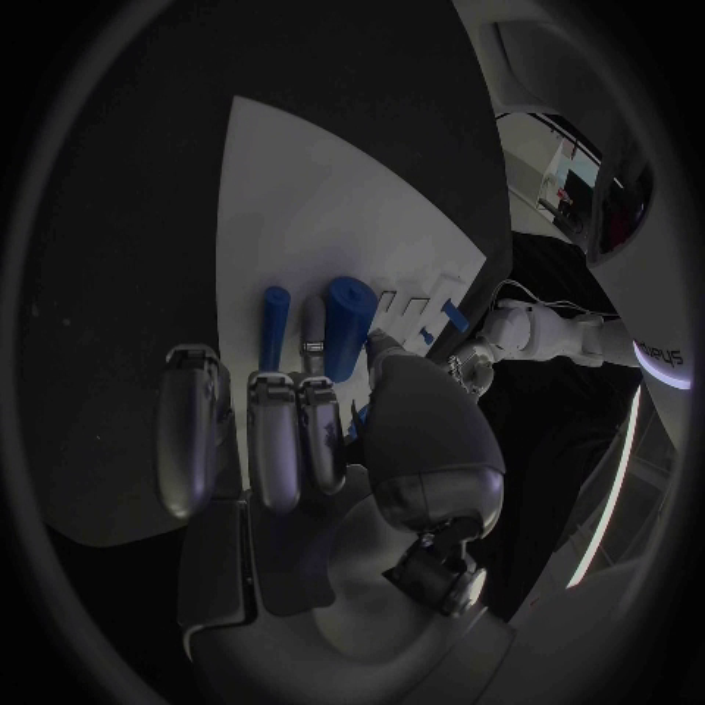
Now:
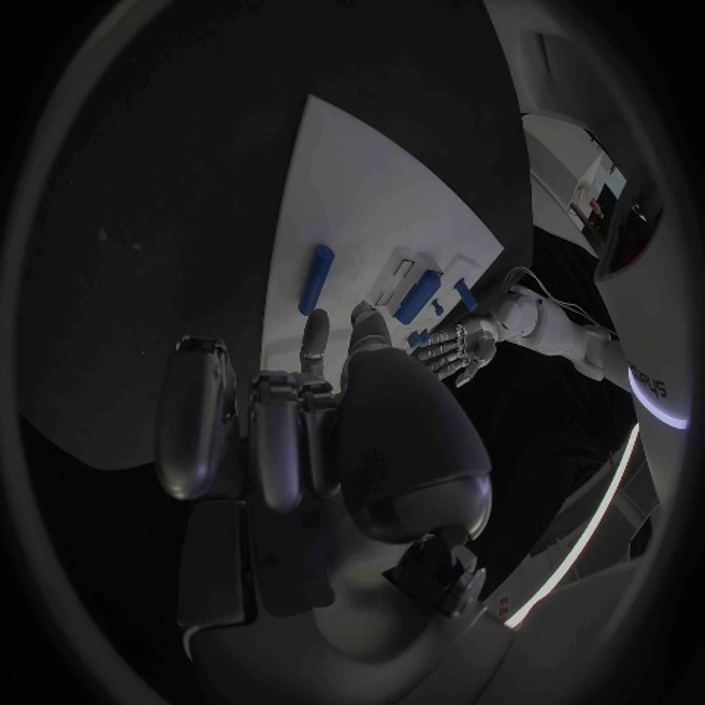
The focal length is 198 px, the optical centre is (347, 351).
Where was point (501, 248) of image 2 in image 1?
[484, 259]
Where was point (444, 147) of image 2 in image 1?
[412, 146]
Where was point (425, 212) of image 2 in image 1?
[400, 228]
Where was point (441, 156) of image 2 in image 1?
[410, 157]
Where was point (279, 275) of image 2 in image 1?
[229, 334]
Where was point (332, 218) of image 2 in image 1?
[283, 251]
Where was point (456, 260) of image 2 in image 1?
[440, 281]
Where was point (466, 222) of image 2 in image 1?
[447, 235]
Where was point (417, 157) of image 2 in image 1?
[382, 160]
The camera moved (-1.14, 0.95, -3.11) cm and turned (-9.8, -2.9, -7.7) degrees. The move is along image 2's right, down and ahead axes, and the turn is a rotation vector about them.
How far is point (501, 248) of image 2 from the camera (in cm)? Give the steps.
In image 1: (484, 259)
Lens distortion: too large to triangulate
Estimated depth ≈ 26.5 cm
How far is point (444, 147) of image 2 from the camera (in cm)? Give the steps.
In image 1: (412, 146)
Lens distortion: too large to triangulate
Estimated depth ≈ 10.1 cm
